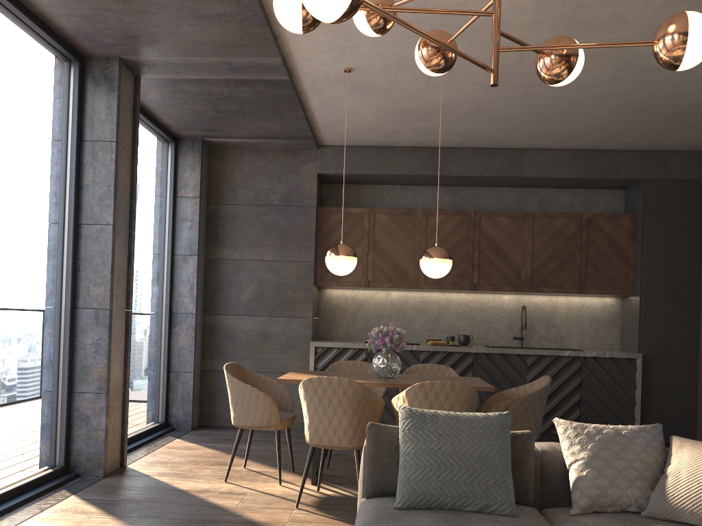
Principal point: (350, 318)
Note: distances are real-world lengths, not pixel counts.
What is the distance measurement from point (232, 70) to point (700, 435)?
5.65 meters

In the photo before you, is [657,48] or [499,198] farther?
[499,198]

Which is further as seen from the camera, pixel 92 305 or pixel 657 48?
pixel 92 305

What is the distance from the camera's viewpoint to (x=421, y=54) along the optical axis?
104 inches

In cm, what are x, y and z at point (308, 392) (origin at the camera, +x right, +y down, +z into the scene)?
(-26, 46, 371)

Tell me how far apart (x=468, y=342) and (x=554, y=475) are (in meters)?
3.76

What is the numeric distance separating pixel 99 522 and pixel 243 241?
3709 mm

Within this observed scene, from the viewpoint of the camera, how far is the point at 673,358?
20.4 feet

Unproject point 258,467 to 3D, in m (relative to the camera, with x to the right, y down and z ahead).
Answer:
(-0.73, 1.18, 4.77)

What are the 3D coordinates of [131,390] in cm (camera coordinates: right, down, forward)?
(-196, 65, 543)

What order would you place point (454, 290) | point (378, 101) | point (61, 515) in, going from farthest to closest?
1. point (454, 290)
2. point (378, 101)
3. point (61, 515)

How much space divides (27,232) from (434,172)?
13.2 feet

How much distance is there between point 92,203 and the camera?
14.2ft

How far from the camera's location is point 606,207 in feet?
22.2

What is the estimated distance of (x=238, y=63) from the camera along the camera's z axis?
4.36 meters

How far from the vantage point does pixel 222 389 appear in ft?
21.4

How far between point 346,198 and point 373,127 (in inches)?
49.1

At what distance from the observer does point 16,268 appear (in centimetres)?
370

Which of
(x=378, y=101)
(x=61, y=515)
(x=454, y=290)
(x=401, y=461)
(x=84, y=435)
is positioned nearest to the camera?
(x=401, y=461)

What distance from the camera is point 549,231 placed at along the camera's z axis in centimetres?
646

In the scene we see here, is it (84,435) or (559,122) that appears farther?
(559,122)

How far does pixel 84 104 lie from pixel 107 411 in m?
2.20

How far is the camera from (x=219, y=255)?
6536 millimetres
